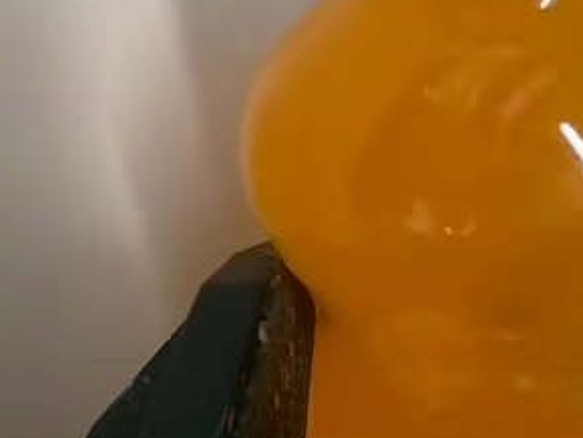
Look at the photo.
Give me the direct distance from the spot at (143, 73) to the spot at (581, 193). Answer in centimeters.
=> roughly 6.6 centimeters
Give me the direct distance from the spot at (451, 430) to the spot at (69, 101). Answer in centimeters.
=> roughly 6.3 centimeters
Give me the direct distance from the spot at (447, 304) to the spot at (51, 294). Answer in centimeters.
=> roughly 5.5 centimeters
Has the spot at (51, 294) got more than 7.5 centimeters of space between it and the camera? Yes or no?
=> yes
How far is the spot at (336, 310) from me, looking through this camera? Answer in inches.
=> About 3.2 inches from the camera.
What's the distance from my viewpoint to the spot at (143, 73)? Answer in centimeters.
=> The spot at (143, 73) sits about 11.2 centimeters away.
